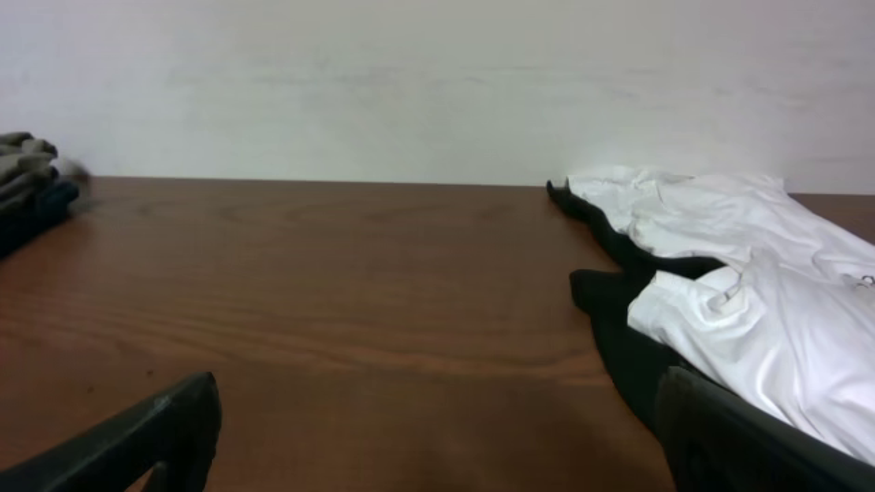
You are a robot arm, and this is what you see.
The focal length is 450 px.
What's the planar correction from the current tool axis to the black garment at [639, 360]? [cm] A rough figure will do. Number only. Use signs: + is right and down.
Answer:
[15, 14]
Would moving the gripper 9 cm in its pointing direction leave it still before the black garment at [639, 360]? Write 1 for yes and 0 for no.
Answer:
1
